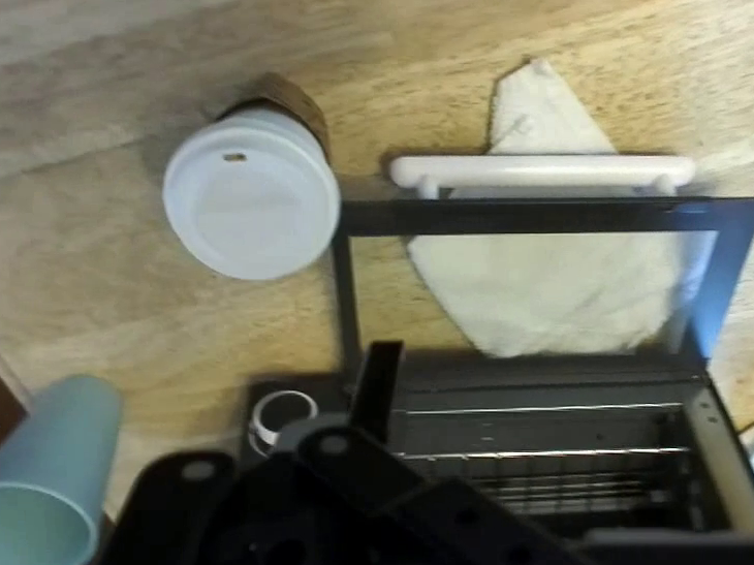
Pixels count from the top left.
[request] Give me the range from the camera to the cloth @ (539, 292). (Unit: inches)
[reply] Maybe 21.7 inches.
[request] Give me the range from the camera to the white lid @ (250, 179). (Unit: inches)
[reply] Maybe 15.0 inches.
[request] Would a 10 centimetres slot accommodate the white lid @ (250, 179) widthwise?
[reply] yes
